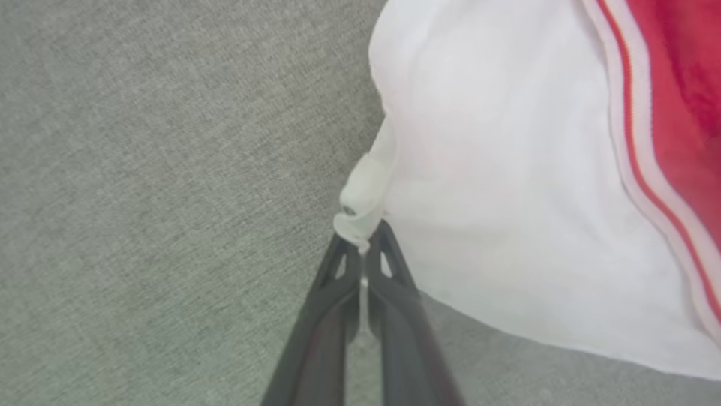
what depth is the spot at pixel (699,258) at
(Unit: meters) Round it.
The spot at pixel (699,258) sits about 0.12m away.
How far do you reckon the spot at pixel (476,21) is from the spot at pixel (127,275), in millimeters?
Somewhere around 152mm.
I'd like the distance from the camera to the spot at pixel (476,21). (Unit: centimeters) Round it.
About 12cm.
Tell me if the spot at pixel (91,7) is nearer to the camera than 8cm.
no
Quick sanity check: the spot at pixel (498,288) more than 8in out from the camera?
no
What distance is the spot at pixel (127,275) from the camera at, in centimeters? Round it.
14cm, roughly.
